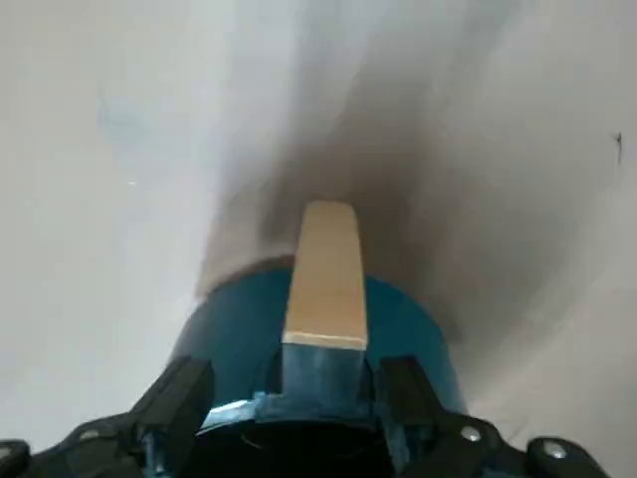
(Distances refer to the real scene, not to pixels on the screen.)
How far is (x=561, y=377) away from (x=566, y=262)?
5.12 inches

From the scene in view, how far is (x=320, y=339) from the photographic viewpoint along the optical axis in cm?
15.6

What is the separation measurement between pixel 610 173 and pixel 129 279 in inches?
13.59

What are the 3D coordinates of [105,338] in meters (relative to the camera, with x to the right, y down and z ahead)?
(-0.189, 0.083, 0.334)

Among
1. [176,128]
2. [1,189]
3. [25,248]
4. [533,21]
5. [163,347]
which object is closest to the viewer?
[533,21]

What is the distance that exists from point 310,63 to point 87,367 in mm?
335

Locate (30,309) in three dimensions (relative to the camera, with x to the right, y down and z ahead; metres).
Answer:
(-0.244, 0.055, 0.319)

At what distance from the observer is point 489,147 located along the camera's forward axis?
0.773ft

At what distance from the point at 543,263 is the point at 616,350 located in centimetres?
12.2

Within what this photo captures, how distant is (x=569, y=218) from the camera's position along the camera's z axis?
0.848 ft

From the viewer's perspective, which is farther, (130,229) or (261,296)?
(130,229)

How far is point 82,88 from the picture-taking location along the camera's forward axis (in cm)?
22.5

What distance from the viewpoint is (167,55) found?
0.21 meters

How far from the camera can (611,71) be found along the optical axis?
21.1 centimetres

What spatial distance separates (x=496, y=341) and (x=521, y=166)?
0.506ft

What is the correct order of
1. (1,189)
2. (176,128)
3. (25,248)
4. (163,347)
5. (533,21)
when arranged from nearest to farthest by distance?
(533,21), (176,128), (1,189), (25,248), (163,347)

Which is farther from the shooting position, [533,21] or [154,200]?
[154,200]

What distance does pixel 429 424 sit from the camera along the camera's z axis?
98 millimetres

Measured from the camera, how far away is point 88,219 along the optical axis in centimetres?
27.2

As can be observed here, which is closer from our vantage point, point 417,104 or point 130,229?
point 417,104

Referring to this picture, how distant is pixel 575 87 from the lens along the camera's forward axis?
21.5cm

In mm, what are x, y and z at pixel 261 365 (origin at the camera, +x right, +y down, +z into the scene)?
(-31, 63, 196)

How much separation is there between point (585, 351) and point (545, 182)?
0.561 ft
